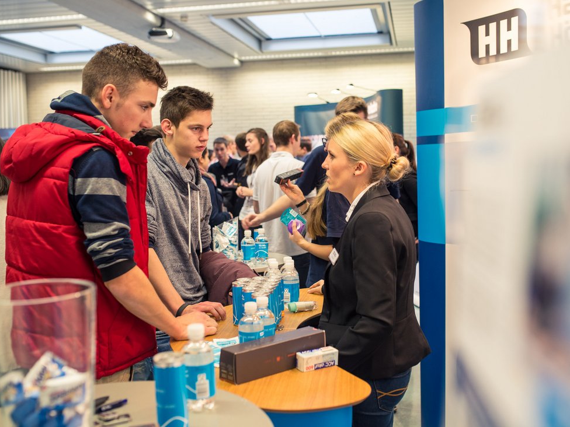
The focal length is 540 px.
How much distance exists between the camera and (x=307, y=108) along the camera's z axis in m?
10.5

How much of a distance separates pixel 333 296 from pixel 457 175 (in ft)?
2.70

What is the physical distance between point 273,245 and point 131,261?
2.97m

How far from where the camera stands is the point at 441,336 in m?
2.53

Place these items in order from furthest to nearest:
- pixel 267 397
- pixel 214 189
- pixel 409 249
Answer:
pixel 214 189 → pixel 409 249 → pixel 267 397

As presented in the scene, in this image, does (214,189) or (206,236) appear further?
(214,189)

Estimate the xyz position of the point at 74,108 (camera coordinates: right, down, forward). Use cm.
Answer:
(-65, -32, 168)

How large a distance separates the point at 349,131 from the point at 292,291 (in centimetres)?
87

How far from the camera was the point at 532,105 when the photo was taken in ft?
6.43

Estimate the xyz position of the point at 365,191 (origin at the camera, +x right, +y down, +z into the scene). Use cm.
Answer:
(30, -8, 205)

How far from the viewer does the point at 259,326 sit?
1833mm

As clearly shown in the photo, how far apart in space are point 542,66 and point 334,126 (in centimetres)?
80

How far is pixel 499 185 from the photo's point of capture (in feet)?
6.99

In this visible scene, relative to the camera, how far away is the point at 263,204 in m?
4.71

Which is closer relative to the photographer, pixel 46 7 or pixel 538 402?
pixel 538 402

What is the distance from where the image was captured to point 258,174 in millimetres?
4754

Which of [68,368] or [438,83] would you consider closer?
[68,368]

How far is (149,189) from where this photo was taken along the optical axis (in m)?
2.34

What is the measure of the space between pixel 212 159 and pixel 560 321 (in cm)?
899

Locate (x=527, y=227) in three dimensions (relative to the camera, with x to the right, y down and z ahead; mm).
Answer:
(903, 51, 2015)

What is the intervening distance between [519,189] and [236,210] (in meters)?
5.34

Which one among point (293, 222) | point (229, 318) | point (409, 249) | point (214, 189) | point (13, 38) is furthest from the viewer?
point (13, 38)

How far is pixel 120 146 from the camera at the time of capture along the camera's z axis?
166 cm
